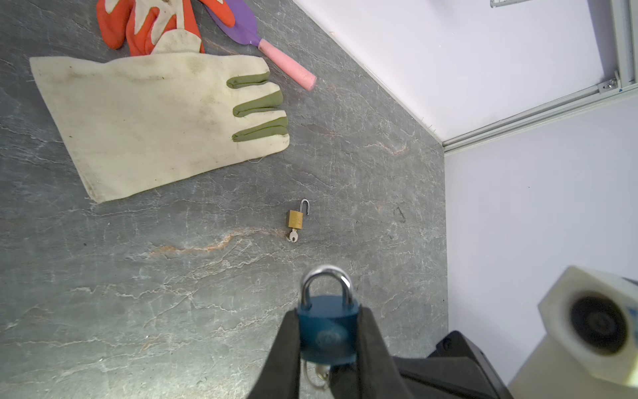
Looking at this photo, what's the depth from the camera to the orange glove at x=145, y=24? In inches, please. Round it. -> 10 inches
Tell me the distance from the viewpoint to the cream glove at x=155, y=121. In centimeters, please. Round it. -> 25 centimeters
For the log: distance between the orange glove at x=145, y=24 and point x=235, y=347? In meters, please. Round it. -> 0.37 meters
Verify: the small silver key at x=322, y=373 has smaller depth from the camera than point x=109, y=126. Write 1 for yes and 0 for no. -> 1
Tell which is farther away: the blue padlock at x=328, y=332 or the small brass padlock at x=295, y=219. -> The small brass padlock
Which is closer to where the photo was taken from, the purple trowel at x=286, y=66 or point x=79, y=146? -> Point x=79, y=146
